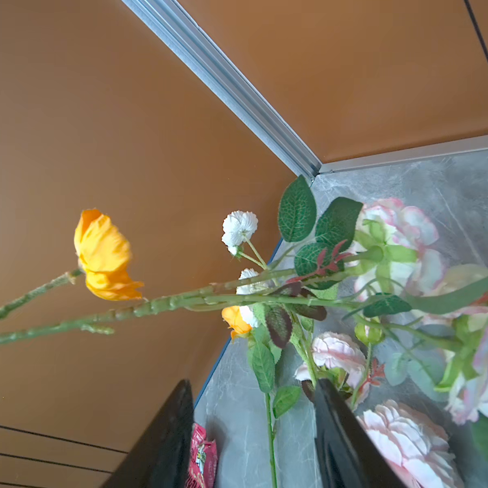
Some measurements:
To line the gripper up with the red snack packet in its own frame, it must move 32 cm down.
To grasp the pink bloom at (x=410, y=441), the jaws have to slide right.
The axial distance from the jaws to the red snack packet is 14 cm.
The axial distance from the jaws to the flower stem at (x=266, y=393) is 17 cm.
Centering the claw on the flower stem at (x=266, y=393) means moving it 2 cm right and 24 cm down.
